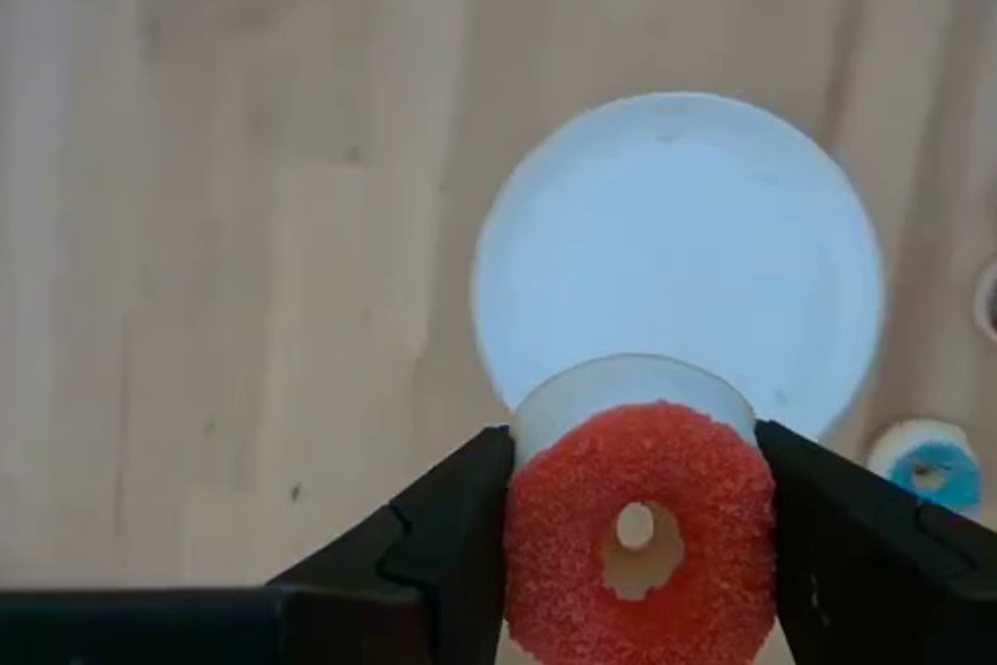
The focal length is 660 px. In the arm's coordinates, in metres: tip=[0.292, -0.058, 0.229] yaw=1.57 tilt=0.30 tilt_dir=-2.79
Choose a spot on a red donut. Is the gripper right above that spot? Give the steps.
Red donut: pixel (641, 537)
Where the gripper would land: (623, 438)
Offset right in the image: about 0.003 m
Offset up in the image: about -0.009 m
Image right, in the arm's axes = (cos(yaw), sin(yaw)) = (cos(1.57), sin(1.57)) = (0.001, 1.000)
Image up, in the arm's axes = (-sin(yaw), cos(yaw)) = (-1.000, 0.001)
Move = offset right * image right + offset up * image up = 0.003 * (0.001, 1.000) + (-0.009) * (-1.000, 0.001) = (0.009, 0.003) m
Target = tip + move = (0.292, -0.058) + (0.009, 0.003) = (0.301, -0.055) m
Distance to move = sqrt(0.009^2 + 0.003^2) = 0.009 m
Lined up (within 0.02 m)? 0.009 < 0.02, so yes
